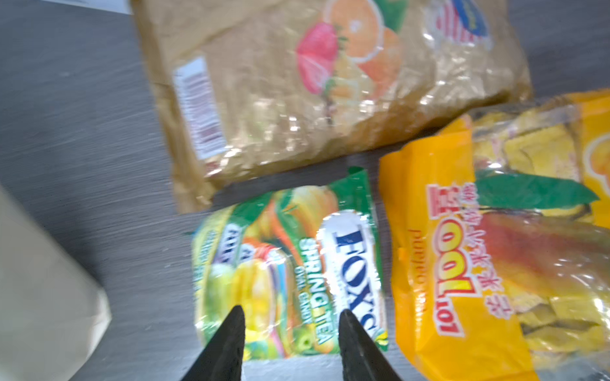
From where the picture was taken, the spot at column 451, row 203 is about 13 cm away.
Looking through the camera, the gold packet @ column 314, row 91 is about 14 cm away.
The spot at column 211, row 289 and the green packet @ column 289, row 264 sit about 6 cm from each other.
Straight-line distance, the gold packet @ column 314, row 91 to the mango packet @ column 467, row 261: 13 cm.
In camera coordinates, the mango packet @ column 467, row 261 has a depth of 13 cm.
